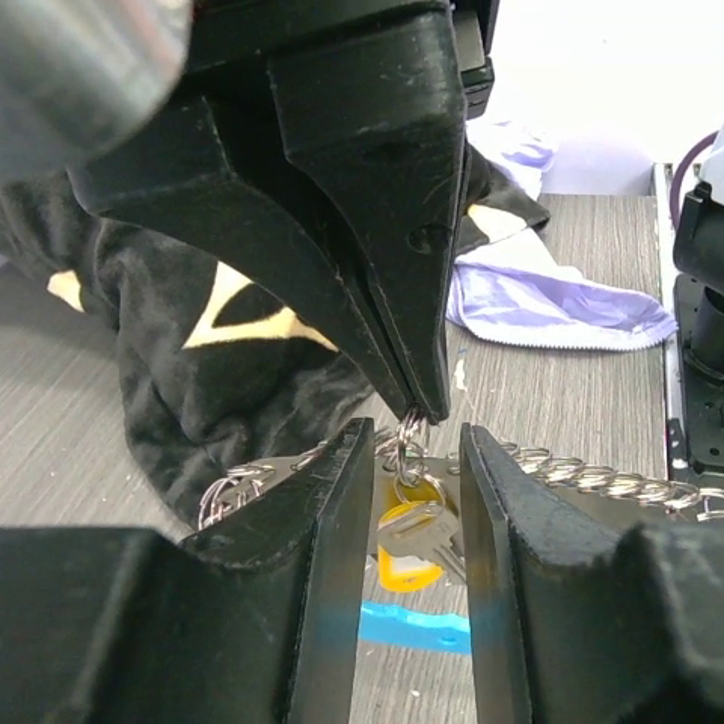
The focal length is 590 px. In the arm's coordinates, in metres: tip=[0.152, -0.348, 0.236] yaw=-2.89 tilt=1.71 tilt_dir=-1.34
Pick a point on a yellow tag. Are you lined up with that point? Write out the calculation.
Yellow tag: at (408, 573)
Spot straight below the gripper: (413, 431)
Error right in the picture ≈ -0.012 m
Error up in the picture ≈ 0.000 m
Picture right, in the arm's axes = (cos(yaw), sin(yaw)) = (cos(-2.89), sin(-2.89)) = (-0.969, -0.249)
Picture up, in the arm's axes = (-sin(yaw), cos(yaw)) = (0.249, -0.969)
Move = error right * picture right + error up * picture up = -0.012 * (-0.969, -0.249) + 0.000 * (0.249, -0.969) = (0.012, 0.003) m
Target = tip + move = (0.152, -0.348) + (0.012, 0.003) = (0.164, -0.345) m
Distance to move = sqrt(0.012^2 + 0.003^2) = 0.012 m
Lined up (within 0.02 m)? 0.012 < 0.02, so yes
